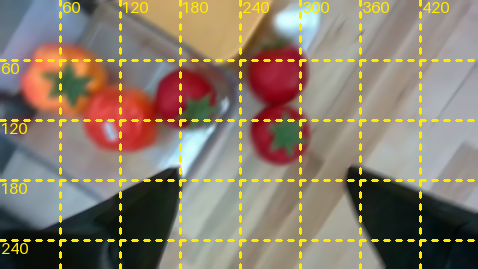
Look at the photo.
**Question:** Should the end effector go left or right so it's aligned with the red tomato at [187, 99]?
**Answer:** Left.

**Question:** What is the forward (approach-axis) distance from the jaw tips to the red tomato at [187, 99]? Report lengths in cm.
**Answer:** 14.1 cm.

